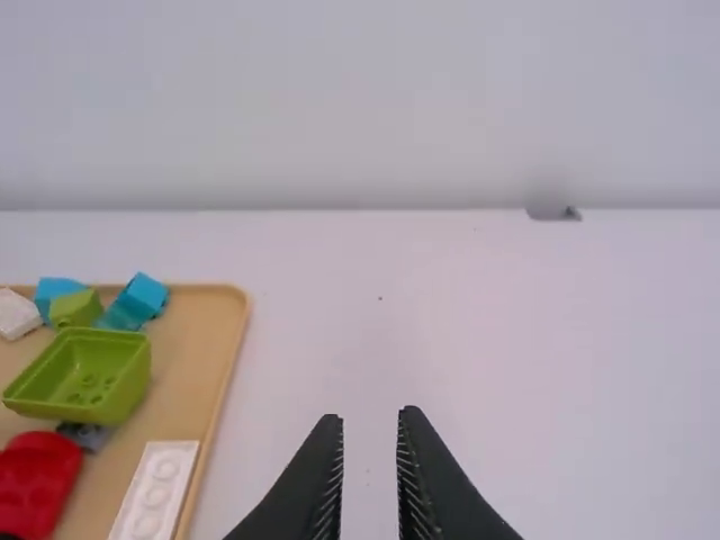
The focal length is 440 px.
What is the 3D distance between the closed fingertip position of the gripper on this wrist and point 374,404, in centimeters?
22.6

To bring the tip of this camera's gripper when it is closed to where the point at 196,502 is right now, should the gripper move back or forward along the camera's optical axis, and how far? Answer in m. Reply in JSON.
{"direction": "forward", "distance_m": 0.160}

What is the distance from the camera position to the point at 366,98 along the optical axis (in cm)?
50.5

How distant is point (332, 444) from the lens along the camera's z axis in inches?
2.96

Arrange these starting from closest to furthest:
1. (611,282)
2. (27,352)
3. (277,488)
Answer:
(277,488) → (27,352) → (611,282)

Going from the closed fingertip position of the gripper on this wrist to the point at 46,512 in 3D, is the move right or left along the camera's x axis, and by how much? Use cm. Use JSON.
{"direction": "left", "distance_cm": 16.5}

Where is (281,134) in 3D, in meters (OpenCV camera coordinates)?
(-0.105, -0.167, 0.525)

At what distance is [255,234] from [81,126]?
0.24 meters

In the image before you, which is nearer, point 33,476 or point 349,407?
point 33,476

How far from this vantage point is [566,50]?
1.583 feet

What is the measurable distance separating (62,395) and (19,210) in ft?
1.37

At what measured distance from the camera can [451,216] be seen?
0.54m

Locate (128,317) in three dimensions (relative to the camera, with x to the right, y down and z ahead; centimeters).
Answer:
(-19.8, 3.6, 35.9)

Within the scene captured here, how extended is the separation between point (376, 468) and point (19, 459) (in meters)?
0.20

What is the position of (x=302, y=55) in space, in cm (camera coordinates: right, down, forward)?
(-7.4, -23.9, 47.6)

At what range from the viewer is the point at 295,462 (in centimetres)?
6.9

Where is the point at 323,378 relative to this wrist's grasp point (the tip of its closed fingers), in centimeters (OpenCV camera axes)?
(-3.5, 4.4, 23.6)

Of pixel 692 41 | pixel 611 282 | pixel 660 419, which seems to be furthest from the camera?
pixel 692 41

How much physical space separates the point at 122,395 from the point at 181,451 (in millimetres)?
51

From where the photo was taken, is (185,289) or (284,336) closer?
(284,336)

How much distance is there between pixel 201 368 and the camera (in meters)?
0.33

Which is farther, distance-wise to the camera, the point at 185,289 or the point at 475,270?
the point at 475,270

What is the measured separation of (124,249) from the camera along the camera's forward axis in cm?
47.2

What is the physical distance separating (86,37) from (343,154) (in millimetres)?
298

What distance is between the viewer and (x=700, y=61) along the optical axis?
0.49m

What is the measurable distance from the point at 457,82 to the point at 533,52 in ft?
0.29

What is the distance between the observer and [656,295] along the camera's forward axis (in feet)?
1.37
